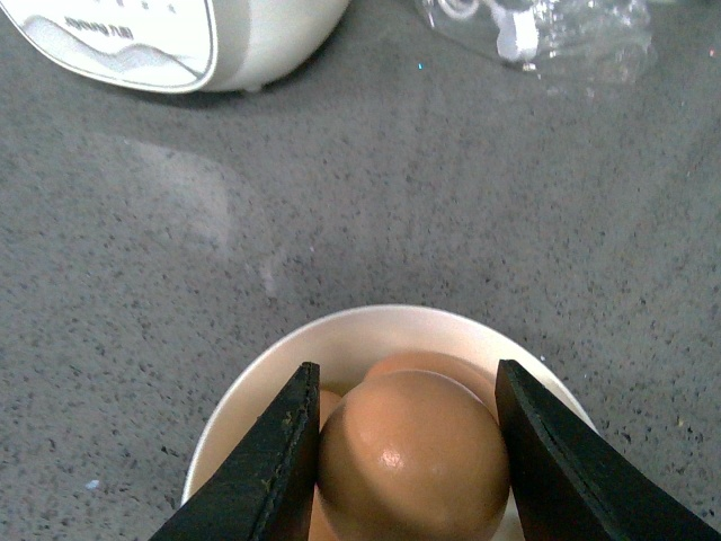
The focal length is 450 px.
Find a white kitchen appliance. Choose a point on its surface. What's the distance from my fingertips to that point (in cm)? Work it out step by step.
Where the fingertips would meet: at (396, 376), depth ≈ 10.0 cm
White kitchen appliance: at (159, 45), depth ≈ 25.1 cm
Forward = object depth - fingertip depth = 25.1 - 10.0 = 15.1 cm
Right of the fingertips ≈ -12.2 cm
Down from the fingertips ≈ -15.3 cm
Total distance = √(forward² + right² + down²) = √(15.1² + (-12.2)² + (-15.3)²) = 24.7 cm
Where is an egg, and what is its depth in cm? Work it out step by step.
Pixel: (414, 459)
Edge pixels: (319, 455), (506, 455)
Size in pixels = 506 - 319 = 187 px
Physical size ≈ 3.6 cm
Depth = focal length · physical size / size in pixels = 450 · 3.6 / 187 = 8.7 cm
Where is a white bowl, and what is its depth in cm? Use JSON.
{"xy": [346, 340], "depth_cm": 15.0}
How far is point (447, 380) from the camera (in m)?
0.095
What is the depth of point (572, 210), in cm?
24.4
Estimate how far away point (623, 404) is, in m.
0.181
